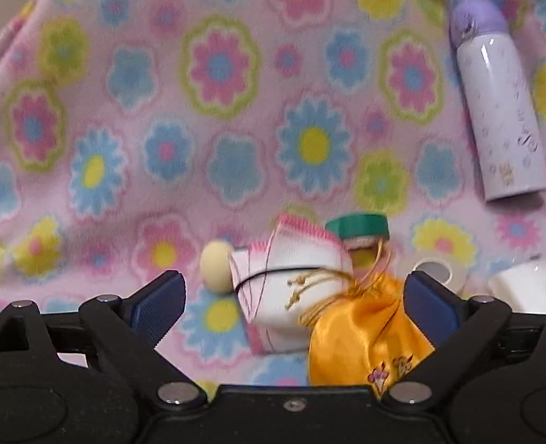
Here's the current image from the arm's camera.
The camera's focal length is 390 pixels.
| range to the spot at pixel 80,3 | 26.4 centimetres |
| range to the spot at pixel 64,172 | 31.4 centimetres |
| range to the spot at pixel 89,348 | 8.9 centimetres |
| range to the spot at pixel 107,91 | 29.9 centimetres |
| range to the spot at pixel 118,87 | 29.9 centimetres |
